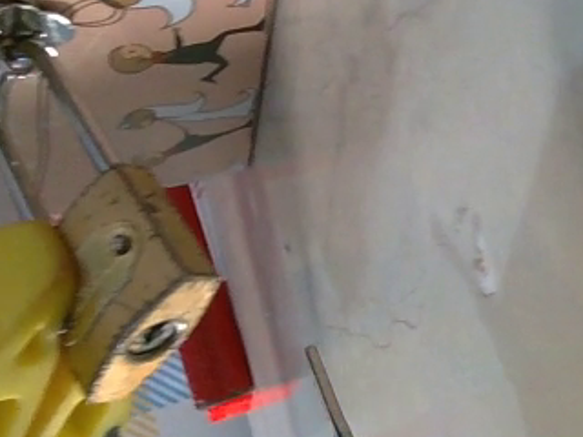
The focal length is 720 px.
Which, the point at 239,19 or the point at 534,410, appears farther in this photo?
the point at 239,19

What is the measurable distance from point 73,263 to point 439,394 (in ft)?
0.218

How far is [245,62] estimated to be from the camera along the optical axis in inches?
7.51

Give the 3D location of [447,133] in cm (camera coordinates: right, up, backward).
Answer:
(2.1, 1.2, -9.7)

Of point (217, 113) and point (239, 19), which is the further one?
point (217, 113)

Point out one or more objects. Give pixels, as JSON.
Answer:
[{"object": "key", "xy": [328, 416]}]

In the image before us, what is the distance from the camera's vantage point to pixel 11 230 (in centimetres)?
12.1

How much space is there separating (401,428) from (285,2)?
98 millimetres

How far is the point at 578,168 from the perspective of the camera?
0.069 m

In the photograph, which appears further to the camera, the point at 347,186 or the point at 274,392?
the point at 274,392

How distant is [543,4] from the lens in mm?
68

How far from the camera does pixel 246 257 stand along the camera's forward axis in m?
0.334

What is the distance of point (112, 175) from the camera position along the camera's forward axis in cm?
11.9

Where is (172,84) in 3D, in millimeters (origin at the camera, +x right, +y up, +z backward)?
(-30, 35, -189)

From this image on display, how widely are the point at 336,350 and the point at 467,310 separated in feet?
0.322

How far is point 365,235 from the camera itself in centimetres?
14.7

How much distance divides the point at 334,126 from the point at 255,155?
0.101 metres

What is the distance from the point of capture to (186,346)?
1.522 feet
